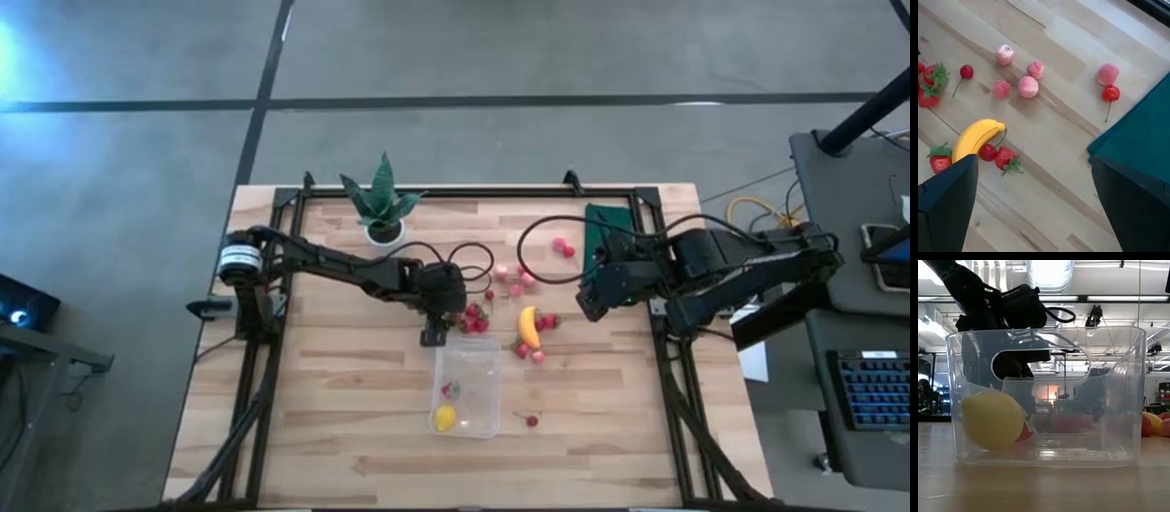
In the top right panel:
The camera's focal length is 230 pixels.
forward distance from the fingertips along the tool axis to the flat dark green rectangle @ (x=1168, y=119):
22.5 cm
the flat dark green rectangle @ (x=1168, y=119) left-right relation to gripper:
right
